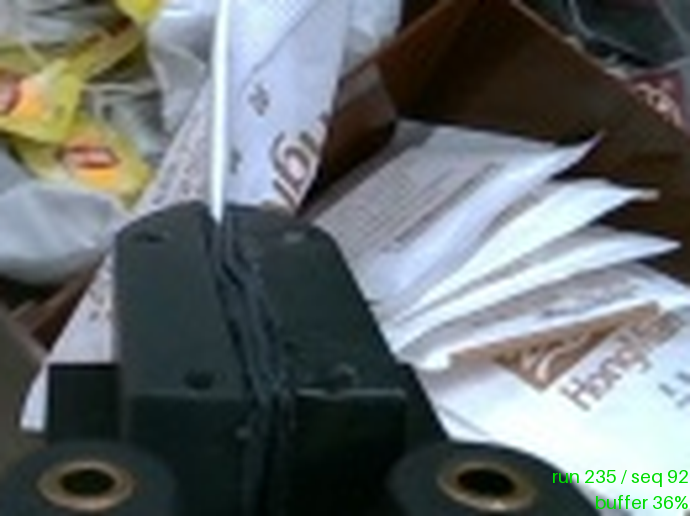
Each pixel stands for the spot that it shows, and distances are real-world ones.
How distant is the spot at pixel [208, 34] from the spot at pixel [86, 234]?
Roughly 0.049 meters.

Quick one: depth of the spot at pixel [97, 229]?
It's about 0.176 meters away.

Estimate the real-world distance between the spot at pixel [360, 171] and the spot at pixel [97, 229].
roughly 0.084 meters

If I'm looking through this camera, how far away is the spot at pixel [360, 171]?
The depth is 0.248 meters.

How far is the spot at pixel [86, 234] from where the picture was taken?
Estimated at 0.176 meters.

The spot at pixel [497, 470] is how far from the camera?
Close to 0.078 meters.

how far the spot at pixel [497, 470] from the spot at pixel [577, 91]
~0.170 meters

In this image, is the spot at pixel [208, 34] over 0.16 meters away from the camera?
yes

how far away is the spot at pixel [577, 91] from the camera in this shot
Its depth is about 0.237 meters.

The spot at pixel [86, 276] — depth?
Around 0.178 meters.

